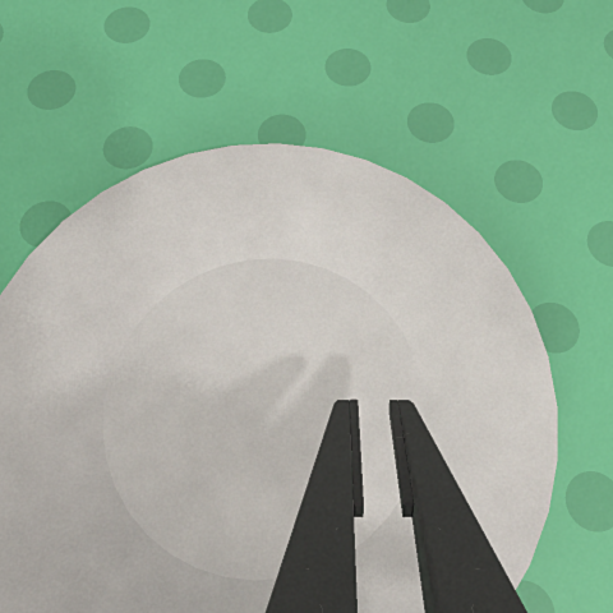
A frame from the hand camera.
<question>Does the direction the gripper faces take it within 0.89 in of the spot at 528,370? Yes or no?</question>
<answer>No</answer>
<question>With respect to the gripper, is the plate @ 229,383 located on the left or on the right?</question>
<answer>Going by the photo, left.</answer>
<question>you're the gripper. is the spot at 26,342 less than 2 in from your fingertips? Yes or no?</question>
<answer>No</answer>
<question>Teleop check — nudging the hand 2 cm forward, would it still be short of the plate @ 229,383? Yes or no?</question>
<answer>Yes</answer>
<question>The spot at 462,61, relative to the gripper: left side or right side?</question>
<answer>Looks like right.</answer>
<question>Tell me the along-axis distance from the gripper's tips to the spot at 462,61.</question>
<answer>14.3 cm.</answer>
